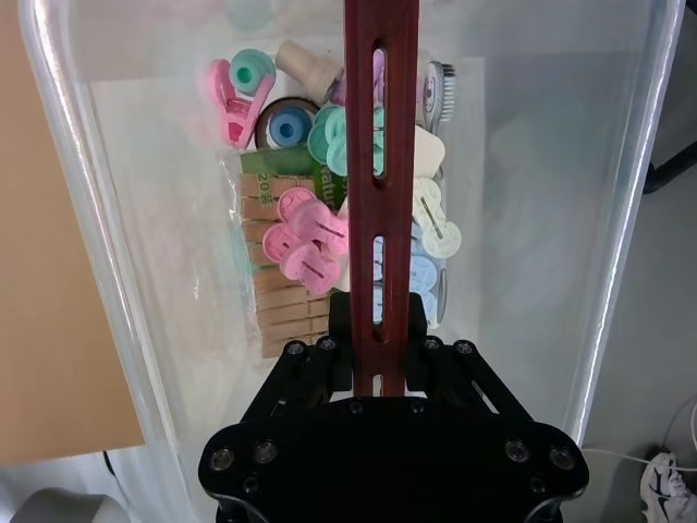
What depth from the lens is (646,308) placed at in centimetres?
108.1

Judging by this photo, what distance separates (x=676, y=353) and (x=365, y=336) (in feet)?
4.452

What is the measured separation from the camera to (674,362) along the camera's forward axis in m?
1.162

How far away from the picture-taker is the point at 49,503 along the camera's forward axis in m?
0.484

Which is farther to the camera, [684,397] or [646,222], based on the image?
[684,397]

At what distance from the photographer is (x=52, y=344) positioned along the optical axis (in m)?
0.411

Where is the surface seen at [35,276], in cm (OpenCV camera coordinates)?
(-28.5, 1.3, 38.8)

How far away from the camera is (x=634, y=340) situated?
1.118m

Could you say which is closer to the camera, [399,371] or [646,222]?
[399,371]

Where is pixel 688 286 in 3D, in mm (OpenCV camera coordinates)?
(864, 61, 1067)

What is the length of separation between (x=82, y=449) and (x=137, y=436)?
0.061m

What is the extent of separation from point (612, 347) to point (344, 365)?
3.953 ft

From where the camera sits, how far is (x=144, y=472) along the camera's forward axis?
650mm

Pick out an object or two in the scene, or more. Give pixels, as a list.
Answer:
- slotted bar [382, 131]
- basket [163, 218]

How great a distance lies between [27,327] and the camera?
403mm

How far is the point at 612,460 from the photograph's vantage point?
1259mm

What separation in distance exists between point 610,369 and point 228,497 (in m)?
1.304

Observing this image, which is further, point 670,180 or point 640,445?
point 640,445
